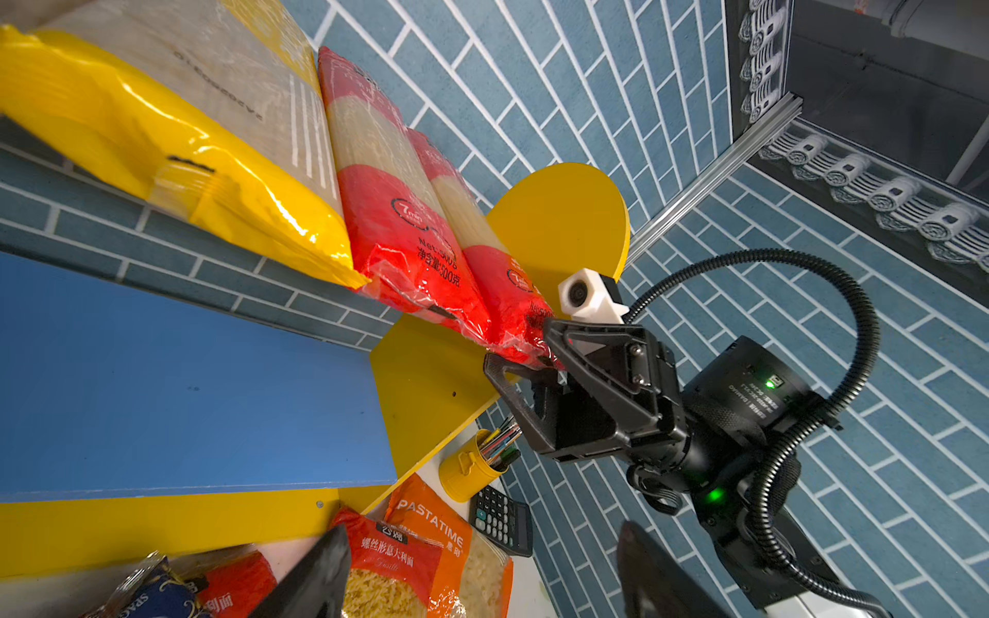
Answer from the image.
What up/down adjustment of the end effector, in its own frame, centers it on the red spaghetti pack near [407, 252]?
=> Up: 5.1 cm
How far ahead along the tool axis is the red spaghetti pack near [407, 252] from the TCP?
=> 9.0 cm
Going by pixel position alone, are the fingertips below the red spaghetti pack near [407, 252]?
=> Yes
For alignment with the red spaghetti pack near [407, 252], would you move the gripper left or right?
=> Left
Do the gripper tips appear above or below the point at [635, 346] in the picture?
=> Below
